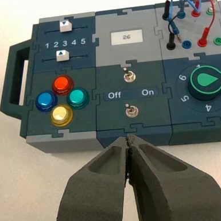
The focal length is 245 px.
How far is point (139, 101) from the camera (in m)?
0.338
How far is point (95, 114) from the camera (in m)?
0.339
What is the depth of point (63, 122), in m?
0.337
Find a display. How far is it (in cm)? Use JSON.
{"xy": [126, 36], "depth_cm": 38.5}
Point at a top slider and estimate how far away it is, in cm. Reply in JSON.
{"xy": [66, 26], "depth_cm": 39.6}
